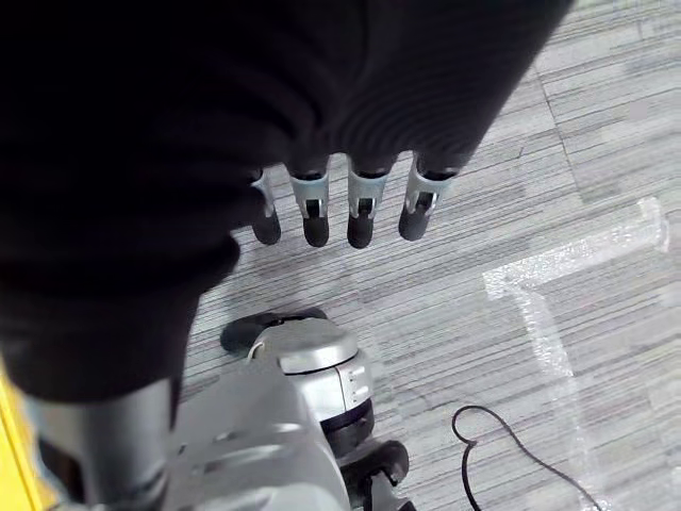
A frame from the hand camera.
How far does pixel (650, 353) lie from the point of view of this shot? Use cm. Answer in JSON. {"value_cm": 63.3}
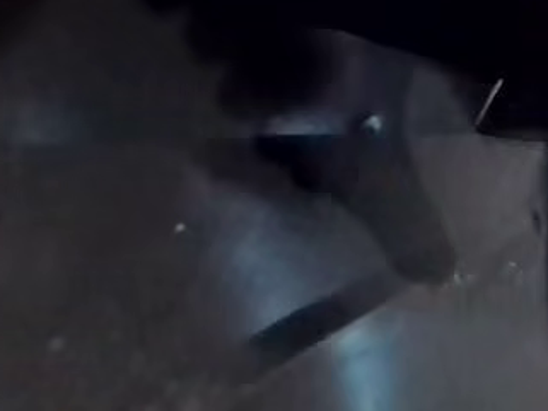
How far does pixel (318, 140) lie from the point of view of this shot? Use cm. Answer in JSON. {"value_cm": 9.6}
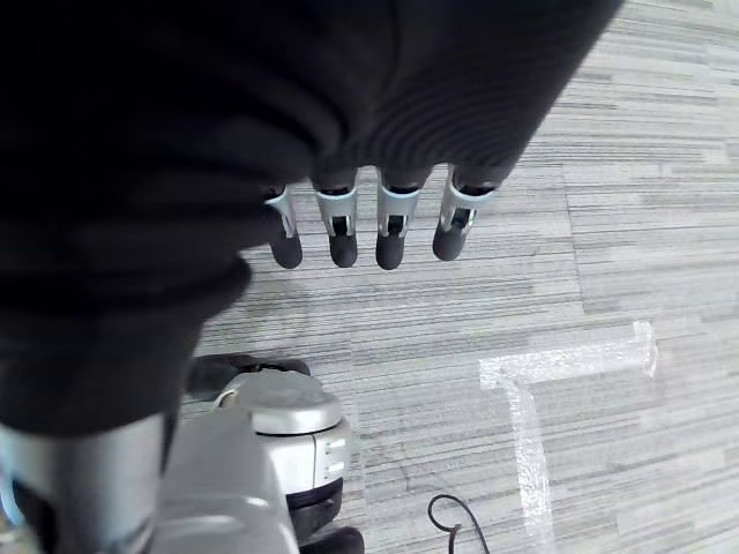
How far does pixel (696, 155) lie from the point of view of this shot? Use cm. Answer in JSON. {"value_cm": 83.8}
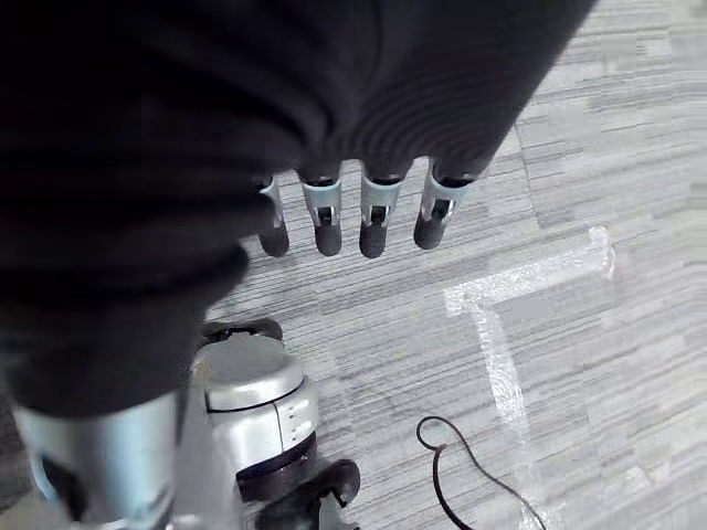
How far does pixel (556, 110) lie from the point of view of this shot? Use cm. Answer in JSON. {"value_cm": 73.0}
